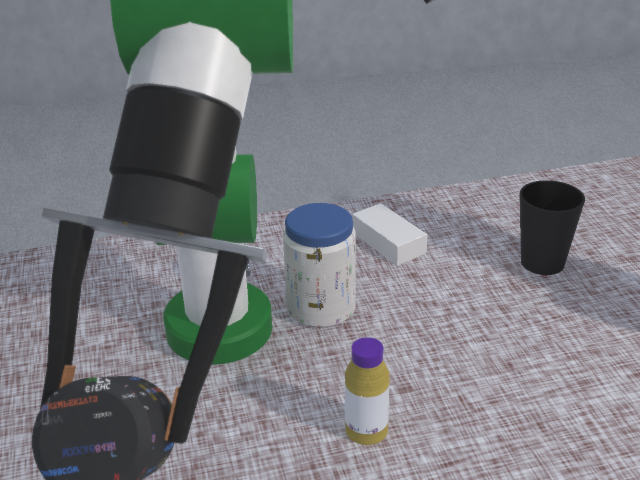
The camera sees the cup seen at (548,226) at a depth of 103.8 centimeters.
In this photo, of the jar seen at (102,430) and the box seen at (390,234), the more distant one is the box.
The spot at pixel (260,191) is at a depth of 270.0 centimeters.
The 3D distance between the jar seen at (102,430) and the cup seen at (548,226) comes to 71.2 centimeters.
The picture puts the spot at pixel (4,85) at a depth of 327.2 centimeters.
